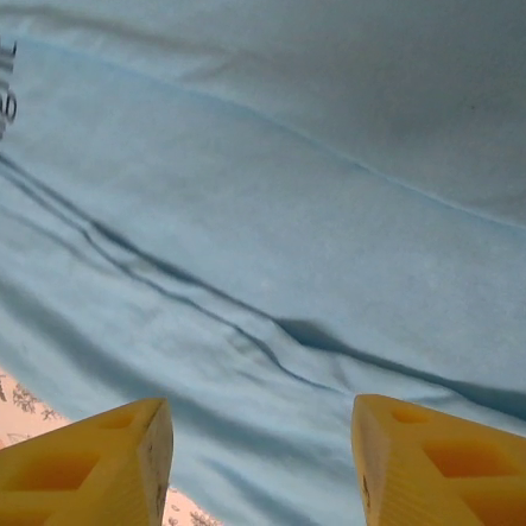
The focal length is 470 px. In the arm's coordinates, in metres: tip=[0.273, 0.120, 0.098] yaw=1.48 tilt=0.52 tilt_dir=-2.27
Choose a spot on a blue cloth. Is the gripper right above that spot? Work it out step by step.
Blue cloth: pixel (188, 184)
Going straight down, the gripper lands at: (358, 304)
Offset right in the picture ≈ -0.070 m
Offset up in the picture ≈ 0.045 m
Picture right, in the arm's axes = (cos(yaw), sin(yaw)) = (cos(1.48), sin(1.48)) = (0.091, 0.996)
Picture up, in the arm's axes = (-sin(yaw), cos(yaw)) = (-0.996, 0.091)
Move = offset right · picture right + offset up · picture up = -0.070 · (0.091, 0.996) + 0.045 · (-0.996, 0.091) = (-0.051, -0.066) m
Target = tip + move = (0.273, 0.120) + (-0.051, -0.066) = (0.222, 0.054) m
Length of the move = √((-0.051)² + (-0.066)²) = 0.083 m
Lined up (within 0.02 m)? 0.083 ≥ 0.02, so no
